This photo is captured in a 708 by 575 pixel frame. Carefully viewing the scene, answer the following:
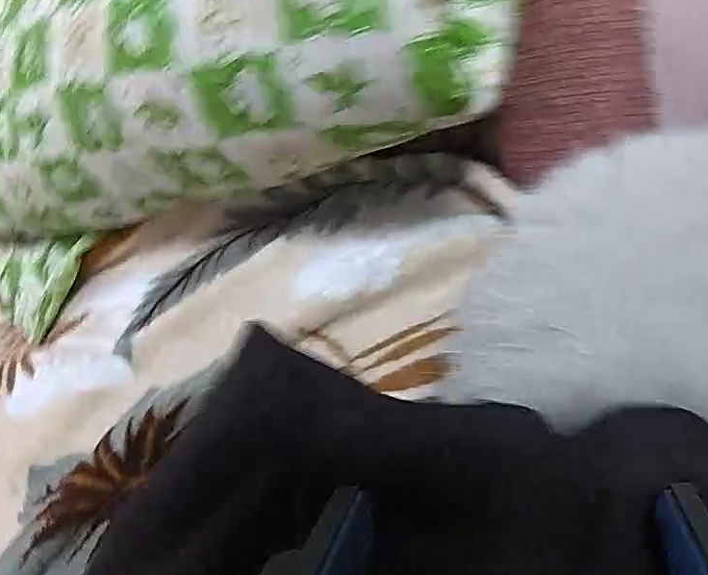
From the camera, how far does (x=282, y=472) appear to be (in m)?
0.128

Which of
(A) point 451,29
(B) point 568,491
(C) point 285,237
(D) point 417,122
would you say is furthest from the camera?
(C) point 285,237

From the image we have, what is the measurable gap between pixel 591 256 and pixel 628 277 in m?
0.013

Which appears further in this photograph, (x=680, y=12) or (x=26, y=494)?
(x=26, y=494)

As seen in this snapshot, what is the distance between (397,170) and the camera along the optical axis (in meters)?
0.337

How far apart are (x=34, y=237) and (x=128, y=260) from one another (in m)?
0.097

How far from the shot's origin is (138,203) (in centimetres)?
32.2

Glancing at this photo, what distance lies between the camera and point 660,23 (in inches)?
9.51

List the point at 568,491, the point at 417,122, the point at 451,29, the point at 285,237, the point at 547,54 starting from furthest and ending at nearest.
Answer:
the point at 285,237
the point at 547,54
the point at 417,122
the point at 451,29
the point at 568,491

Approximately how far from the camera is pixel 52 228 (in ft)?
1.189

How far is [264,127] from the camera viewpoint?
9.57 inches

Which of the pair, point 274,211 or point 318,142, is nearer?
point 318,142

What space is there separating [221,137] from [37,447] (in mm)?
207

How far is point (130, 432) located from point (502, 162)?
0.796 ft

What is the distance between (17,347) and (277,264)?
22.1 cm

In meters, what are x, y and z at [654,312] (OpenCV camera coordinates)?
(0.075, 0.005, 0.135)

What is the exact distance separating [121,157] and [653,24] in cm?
26.9

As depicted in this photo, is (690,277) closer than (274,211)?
Yes

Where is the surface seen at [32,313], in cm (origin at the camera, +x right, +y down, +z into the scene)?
(-23.0, 1.2, 37.3)

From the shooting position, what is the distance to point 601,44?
260 mm

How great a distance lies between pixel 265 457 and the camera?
0.430ft

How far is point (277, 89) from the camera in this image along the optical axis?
0.733 feet

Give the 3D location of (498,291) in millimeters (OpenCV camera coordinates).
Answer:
(43, 1, 172)
